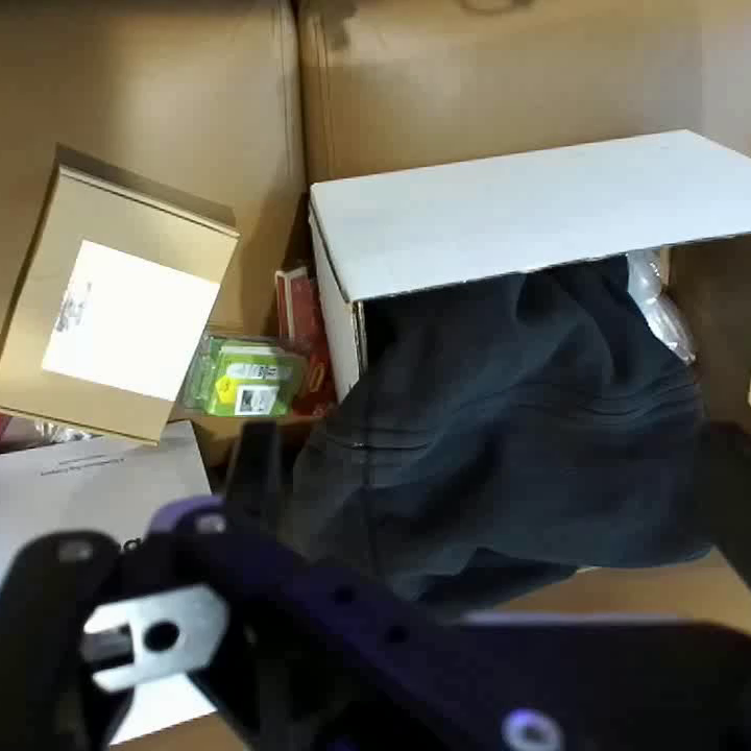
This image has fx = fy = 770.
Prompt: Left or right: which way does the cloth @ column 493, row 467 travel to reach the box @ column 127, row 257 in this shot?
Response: left

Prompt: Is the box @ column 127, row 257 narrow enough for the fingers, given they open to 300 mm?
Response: yes

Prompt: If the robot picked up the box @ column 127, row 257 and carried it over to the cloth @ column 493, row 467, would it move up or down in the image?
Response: down

